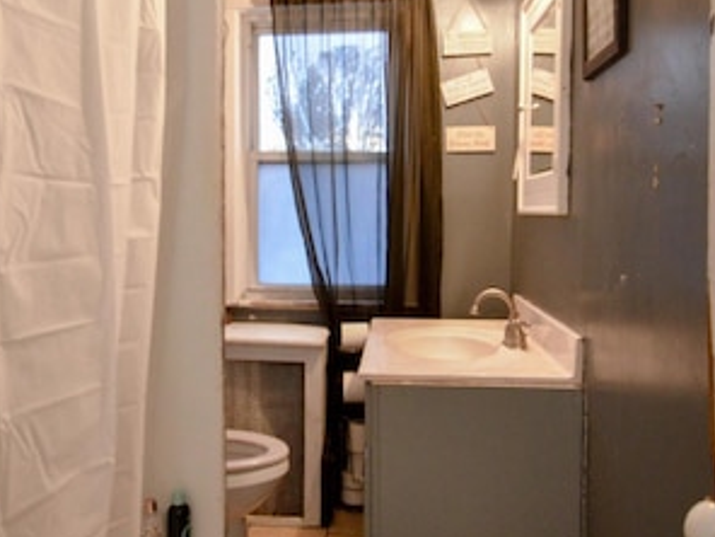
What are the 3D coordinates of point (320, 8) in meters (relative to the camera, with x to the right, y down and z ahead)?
(-0.17, -1.12, 2.42)

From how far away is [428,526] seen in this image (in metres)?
1.67

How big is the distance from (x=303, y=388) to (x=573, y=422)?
1.17m

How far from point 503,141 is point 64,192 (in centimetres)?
203

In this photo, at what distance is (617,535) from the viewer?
1.42m

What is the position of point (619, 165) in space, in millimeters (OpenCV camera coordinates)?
(570, -236, 1343)

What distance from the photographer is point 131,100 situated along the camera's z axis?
958 millimetres

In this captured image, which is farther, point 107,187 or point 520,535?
point 520,535

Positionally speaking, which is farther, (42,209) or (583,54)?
(583,54)

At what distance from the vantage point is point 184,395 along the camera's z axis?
1304 millimetres

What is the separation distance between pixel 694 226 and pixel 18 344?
3.36ft

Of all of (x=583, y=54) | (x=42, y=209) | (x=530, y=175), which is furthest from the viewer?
(x=530, y=175)

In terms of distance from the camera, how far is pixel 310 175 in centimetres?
253

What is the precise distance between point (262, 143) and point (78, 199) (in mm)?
1857

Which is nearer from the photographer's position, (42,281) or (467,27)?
(42,281)

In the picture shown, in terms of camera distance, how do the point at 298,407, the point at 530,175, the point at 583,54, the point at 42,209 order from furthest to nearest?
the point at 298,407 > the point at 530,175 > the point at 583,54 > the point at 42,209

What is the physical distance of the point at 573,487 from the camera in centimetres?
166

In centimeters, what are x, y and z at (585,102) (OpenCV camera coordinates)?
(60, -45, 159)

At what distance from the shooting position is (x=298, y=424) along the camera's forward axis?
2.53m

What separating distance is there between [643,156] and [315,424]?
1.71 m

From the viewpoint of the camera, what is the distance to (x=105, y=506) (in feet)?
3.02

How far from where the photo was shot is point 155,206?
1086mm

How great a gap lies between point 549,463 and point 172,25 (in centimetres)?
144
